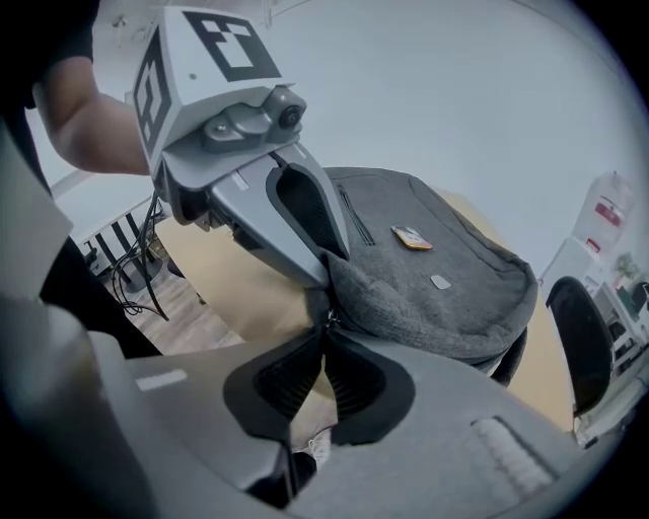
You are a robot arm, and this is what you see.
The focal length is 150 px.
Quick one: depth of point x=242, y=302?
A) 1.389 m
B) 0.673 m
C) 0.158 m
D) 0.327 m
C)
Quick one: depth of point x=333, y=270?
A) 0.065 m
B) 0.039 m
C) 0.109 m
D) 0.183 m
C)
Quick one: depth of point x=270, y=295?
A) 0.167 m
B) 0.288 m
A)
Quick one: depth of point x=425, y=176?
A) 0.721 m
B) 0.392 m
A)
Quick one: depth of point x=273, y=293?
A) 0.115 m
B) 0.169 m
B)
